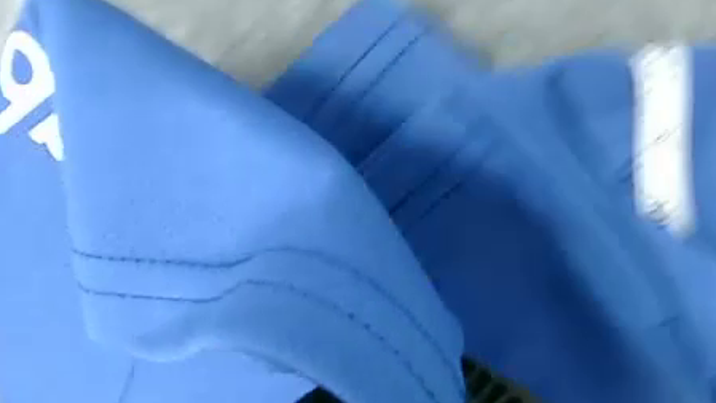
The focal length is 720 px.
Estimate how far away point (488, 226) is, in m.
0.17
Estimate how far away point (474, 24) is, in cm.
18.3
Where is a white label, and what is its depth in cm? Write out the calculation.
Location: (659, 139)
Edges: (661, 45), (663, 225)
Span in the image = sqrt((663 - 661)**2 + (225 - 45)**2) = 180 px
Real span ~ 4.7 cm
Depth = focal length * real span / span in the image = 720 * 4.7 / 180 = 18.8 cm
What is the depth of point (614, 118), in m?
0.17
